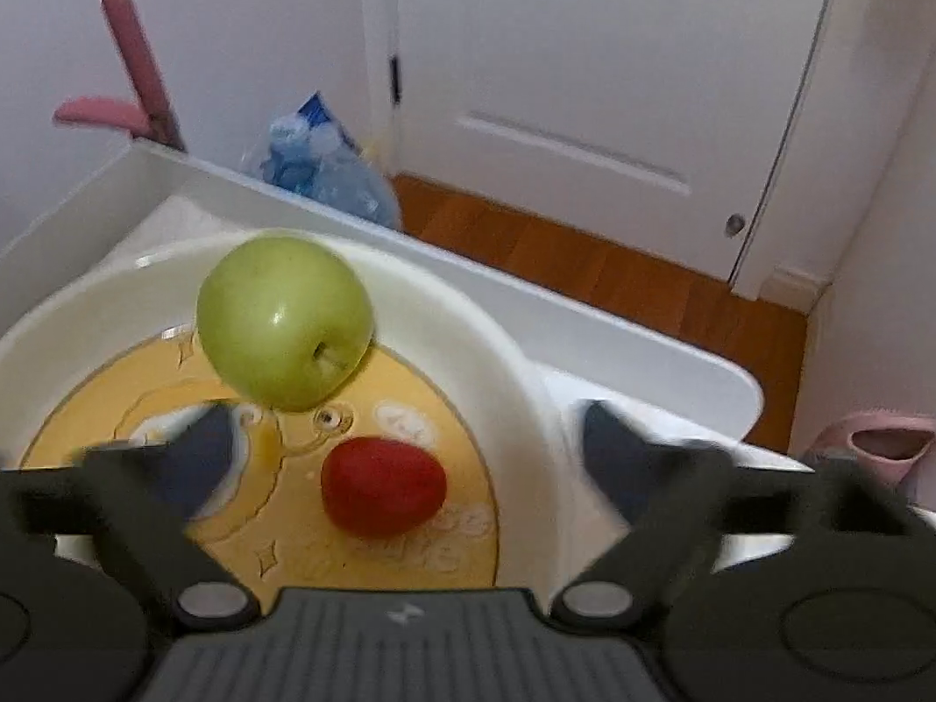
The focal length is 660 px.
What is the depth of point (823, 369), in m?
0.948
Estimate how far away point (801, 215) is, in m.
1.045
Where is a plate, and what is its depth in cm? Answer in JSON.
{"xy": [509, 393], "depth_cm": 19.3}
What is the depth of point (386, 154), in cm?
147.5
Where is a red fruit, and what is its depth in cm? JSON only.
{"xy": [384, 486], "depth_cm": 17.6}
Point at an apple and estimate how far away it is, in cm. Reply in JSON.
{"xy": [286, 320], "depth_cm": 19.1}
